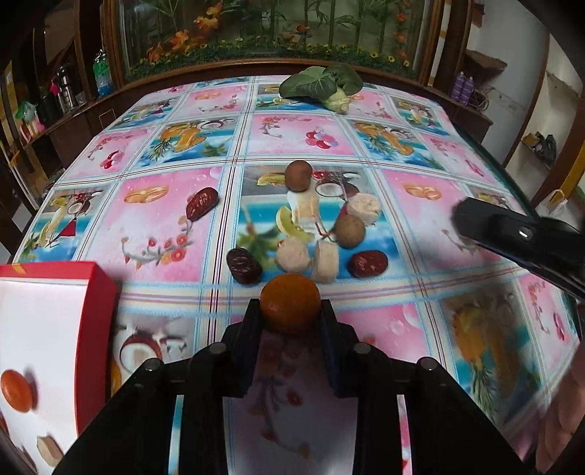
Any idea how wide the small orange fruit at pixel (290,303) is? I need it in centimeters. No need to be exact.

3 cm

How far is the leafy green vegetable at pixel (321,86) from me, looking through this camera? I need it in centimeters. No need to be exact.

30 cm

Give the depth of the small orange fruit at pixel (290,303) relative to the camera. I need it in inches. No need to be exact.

4 in

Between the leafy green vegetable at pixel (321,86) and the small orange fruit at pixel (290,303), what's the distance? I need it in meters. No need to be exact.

0.35 m

